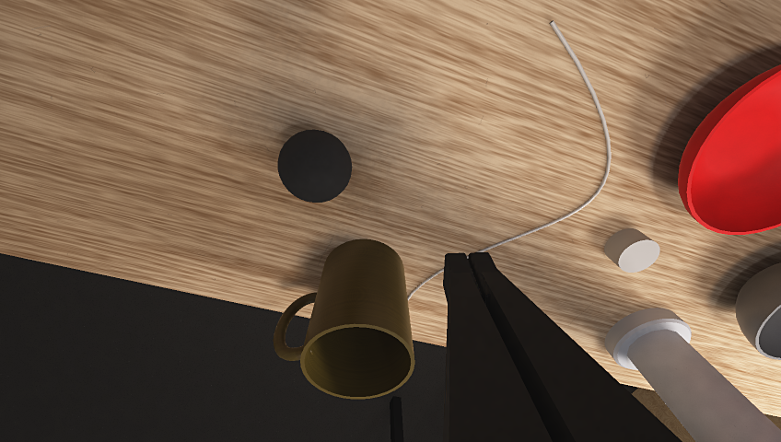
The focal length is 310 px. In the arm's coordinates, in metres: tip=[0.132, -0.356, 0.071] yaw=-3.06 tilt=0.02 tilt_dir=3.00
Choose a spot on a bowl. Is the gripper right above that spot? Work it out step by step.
Bowl: at (737, 161)
Going straight down, the gripper lands at: (418, 150)
Error right in the picture ≈ 0.289 m
Error up in the picture ≈ -0.020 m
Picture right, in the arm's axes = (cos(yaw), sin(yaw)) = (cos(-3.06), sin(-3.06)) = (-0.997, -0.082)
Picture up, in the arm's axes = (-sin(yaw), cos(yaw)) = (0.082, -0.997)
Move = error right × picture right + error up × picture up = 0.289 × (-0.997, -0.082) + (-0.020) × (0.082, -0.997) = (-0.290, -0.004) m
Target = tip + move = (0.132, -0.356) + (-0.290, -0.004) = (-0.158, -0.360) m
Distance to move = √((-0.290)² + (-0.004)²) = 0.290 m
Lined up (within 0.02 m)? 0.290 ≥ 0.02, so no
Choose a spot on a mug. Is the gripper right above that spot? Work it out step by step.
Mug: at (349, 301)
Going straight down, the gripper lands at: (418, 150)
Error right in the picture ≈ -0.060 m
Error up in the picture ≈ -0.088 m
Picture right, in the arm's axes = (cos(yaw), sin(yaw)) = (cos(-3.06), sin(-3.06)) = (-0.997, -0.082)
Picture up, in the arm's axes = (-sin(yaw), cos(yaw)) = (0.082, -0.997)
Move = error right × picture right + error up × picture up = -0.060 × (-0.997, -0.082) + (-0.088) × (0.082, -0.997) = (0.053, 0.093) m
Target = tip + move = (0.132, -0.356) + (0.053, 0.093) = (0.185, -0.263) m
Distance to move = √(0.053² + 0.093²) = 0.107 m
Lined up (within 0.02 m)? 0.107 ≥ 0.02, so no
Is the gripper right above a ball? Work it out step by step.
Ball: at (314, 166)
Going straight down, the gripper lands at: (418, 150)
Error right in the picture ≈ -0.079 m
Error up in the picture ≈ 0.007 m (measured parallel to the ground, though from here the point appears below the landing spot)
Picture right, in the arm's axes = (cos(yaw), sin(yaw)) = (cos(-3.06), sin(-3.06)) = (-0.997, -0.082)
Picture up, in the arm's axes = (-sin(yaw), cos(yaw)) = (0.082, -0.997)
Move = error right × picture right + error up × picture up = -0.079 × (-0.997, -0.082) + 0.007 × (0.082, -0.997) = (0.079, -0.001) m
Target = tip + move = (0.132, -0.356) + (0.079, -0.001) = (0.211, -0.357) m
Distance to move = √(0.079² + (-0.001)²) = 0.079 m
Lined up (within 0.02 m)? 0.079 ≥ 0.02, so no
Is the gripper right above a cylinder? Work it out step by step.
Cylinder: at (632, 250)
Going straight down, the gripper lands at: (418, 150)
Error right in the picture ≈ 0.208 m
Error up in the picture ≈ -0.099 m
Picture right, in the arm's axes = (cos(yaw), sin(yaw)) = (cos(-3.06), sin(-3.06)) = (-0.997, -0.082)
Picture up, in the arm's axes = (-sin(yaw), cos(yaw)) = (0.082, -0.997)
Move = error right × picture right + error up × picture up = 0.208 × (-0.997, -0.082) + (-0.099) × (0.082, -0.997) = (-0.215, 0.082) m
Target = tip + move = (0.132, -0.356) + (-0.215, 0.082) = (-0.083, -0.274) m
Distance to move = √((-0.215)² + 0.082²) = 0.230 m
Lined up (within 0.02 m)? 0.230 ≥ 0.02, so no
